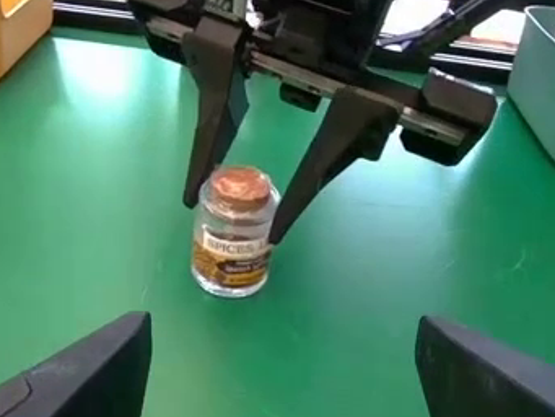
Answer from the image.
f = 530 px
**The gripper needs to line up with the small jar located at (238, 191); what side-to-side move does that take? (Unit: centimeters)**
left: 1.0 cm

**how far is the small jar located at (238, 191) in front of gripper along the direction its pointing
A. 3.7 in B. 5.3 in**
B.

